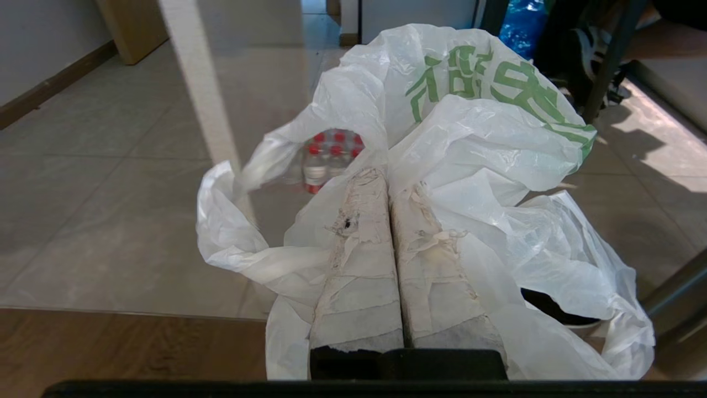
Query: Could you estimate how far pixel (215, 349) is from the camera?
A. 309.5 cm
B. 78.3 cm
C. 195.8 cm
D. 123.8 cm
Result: B
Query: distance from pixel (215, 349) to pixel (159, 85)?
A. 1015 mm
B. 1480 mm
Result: B
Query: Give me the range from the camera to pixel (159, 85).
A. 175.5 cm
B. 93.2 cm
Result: A
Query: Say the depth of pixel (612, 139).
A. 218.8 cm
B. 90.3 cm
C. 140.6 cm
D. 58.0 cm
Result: C
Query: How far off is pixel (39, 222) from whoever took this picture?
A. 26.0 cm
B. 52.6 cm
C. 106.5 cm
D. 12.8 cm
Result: C
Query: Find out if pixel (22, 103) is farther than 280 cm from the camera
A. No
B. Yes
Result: A
